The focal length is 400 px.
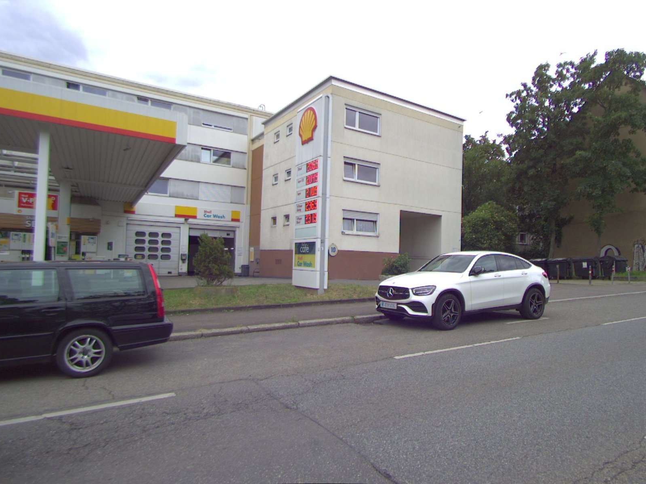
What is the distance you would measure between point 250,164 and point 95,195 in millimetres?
11142

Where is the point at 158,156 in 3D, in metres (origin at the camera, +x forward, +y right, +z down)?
(14.50, -5.96, -2.98)

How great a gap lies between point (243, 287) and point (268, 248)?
14.9 metres

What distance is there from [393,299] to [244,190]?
82.5ft

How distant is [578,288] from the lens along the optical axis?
1595 cm

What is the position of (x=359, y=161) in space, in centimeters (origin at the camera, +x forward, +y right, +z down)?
(2156, 199, -422)

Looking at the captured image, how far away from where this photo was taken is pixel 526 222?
43.2 meters

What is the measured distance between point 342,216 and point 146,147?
1063 cm

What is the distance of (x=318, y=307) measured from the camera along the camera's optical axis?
10193 mm

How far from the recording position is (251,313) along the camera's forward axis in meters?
9.38

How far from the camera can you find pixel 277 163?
2538 centimetres

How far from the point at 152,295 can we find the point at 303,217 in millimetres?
7577

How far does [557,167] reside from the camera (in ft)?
111

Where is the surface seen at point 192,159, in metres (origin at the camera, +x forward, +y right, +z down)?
(29.71, -9.72, -5.90)

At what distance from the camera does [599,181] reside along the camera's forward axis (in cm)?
2613

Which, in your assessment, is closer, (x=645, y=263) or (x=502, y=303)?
(x=502, y=303)

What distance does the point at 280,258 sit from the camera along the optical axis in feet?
80.5

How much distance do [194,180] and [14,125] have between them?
1843 centimetres

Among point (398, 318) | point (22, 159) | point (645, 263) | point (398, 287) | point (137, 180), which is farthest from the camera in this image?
point (645, 263)

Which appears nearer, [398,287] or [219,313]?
[398,287]

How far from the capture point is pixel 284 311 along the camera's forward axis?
31.3 feet

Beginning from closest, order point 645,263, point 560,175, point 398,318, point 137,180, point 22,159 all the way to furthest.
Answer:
point 398,318
point 22,159
point 137,180
point 645,263
point 560,175

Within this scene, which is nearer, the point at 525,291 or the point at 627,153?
the point at 525,291
